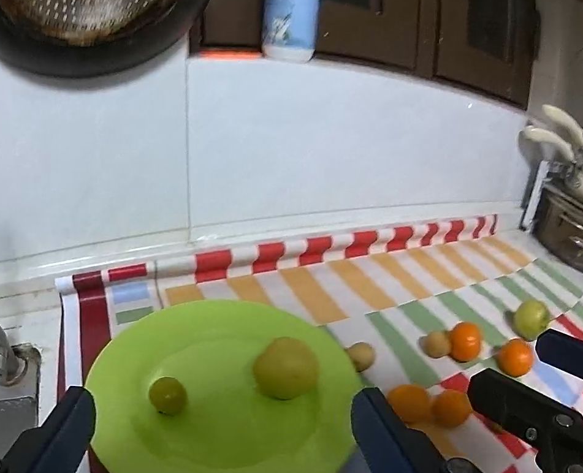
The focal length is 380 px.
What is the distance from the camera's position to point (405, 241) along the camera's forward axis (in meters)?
0.564

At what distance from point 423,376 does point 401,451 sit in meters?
0.286

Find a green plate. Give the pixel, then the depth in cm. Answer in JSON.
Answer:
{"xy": [227, 462], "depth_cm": 22.5}

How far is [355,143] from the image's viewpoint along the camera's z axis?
1.547 feet

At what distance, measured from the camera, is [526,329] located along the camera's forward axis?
0.390 meters

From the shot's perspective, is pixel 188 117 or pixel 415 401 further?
pixel 188 117

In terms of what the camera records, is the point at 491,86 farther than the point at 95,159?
Yes

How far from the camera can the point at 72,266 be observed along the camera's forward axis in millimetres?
352

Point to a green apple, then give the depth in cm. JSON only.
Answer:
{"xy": [531, 316], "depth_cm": 38.7}

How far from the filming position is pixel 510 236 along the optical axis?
695 millimetres

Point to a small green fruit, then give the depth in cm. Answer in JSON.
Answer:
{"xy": [167, 396], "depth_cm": 24.7}

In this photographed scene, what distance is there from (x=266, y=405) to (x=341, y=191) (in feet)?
0.995

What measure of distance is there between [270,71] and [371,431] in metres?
0.369

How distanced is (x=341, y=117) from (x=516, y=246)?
445mm

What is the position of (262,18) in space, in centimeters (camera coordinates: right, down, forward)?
(-2.3, -27.1, 40.9)

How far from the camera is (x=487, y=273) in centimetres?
54.1

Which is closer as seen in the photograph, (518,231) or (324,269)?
(324,269)

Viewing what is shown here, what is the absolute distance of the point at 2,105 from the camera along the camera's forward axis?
260 millimetres

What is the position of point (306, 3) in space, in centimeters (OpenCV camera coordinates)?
(2.9, -26.2, 36.6)

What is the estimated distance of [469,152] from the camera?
23.09 inches

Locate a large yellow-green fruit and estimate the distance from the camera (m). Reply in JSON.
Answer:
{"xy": [285, 367], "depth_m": 0.268}
